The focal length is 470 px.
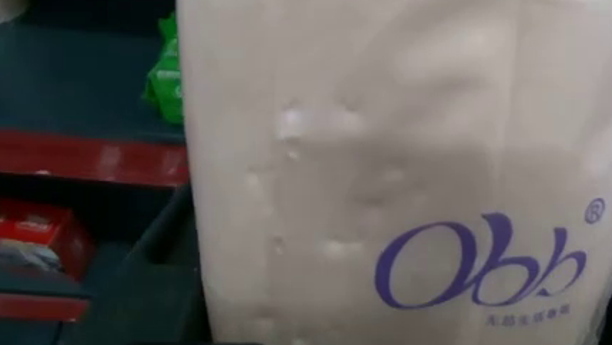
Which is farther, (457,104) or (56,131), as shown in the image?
(56,131)

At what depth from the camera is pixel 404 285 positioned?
0.235 ft

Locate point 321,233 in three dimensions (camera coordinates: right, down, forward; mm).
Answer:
(2, 9, 69)

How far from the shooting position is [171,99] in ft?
1.357

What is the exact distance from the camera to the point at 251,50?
0.060m

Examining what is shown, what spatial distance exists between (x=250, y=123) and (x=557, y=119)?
4.1 centimetres

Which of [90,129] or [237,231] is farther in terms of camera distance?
[90,129]

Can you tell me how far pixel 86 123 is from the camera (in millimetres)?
443

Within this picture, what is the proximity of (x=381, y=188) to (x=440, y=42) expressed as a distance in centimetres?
2.2

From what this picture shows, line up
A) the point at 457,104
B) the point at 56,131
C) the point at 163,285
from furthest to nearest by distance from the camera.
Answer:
the point at 56,131 → the point at 163,285 → the point at 457,104

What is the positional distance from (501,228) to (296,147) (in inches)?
1.26

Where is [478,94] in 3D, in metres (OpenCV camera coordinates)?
(0.022, -0.010, 0.058)

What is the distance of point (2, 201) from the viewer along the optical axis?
74.6 centimetres

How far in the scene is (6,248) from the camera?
0.735 meters

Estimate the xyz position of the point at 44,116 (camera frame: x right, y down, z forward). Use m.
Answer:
(-0.236, -0.052, 0.447)

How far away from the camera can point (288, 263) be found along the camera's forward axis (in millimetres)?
72

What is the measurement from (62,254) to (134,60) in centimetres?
39.2

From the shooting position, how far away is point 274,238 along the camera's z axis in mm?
71

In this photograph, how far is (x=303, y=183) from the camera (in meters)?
0.067

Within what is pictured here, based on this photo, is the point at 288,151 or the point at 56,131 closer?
the point at 288,151

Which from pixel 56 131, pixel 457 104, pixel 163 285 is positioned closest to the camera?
pixel 457 104
